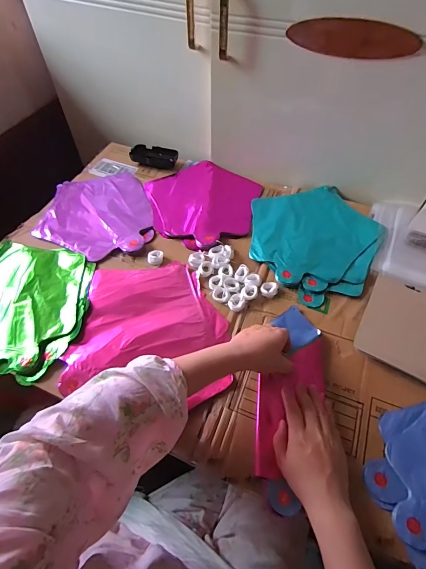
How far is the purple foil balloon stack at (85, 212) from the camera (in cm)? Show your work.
Edges: (31, 231), (153, 231)
Real size ≈ 24.7 cm
Size in the image = 153 - 31 = 122 px
Focal length ≈ 330 px
Distance = focal length * real size / size in the image = 330 * 24.7 / 122 = 66.8 cm
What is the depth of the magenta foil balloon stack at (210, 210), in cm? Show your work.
Edges: (144, 191), (262, 191)
Real size ≈ 24.4 cm
Size in the image = 262 - 144 = 118 px
Distance = focal length * real size / size in the image = 330 * 24.4 / 118 = 68.2 cm
